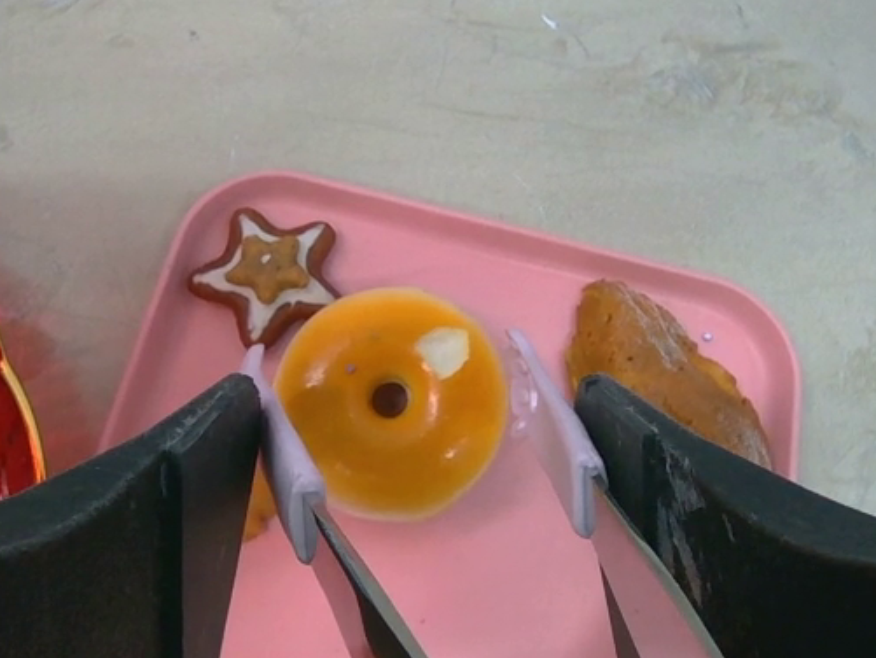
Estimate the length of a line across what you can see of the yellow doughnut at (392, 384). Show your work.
True span ~ 6.8 cm
Edge pixels: (348, 296), (453, 500)
Apparent span = sqrt((453 - 348)**2 + (500 - 296)**2) = 229 px
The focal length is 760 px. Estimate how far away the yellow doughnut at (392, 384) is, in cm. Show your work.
Depth = focal length * true span / apparent span = 760 * 6.8 / 229 = 22.6 cm
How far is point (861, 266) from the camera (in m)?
0.30
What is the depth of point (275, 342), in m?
0.25
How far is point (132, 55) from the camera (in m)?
0.29
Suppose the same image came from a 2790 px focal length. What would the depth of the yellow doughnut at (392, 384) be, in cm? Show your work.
Depth = focal length * true span / apparent span = 2790 * 6.8 / 229 = 82.8 cm
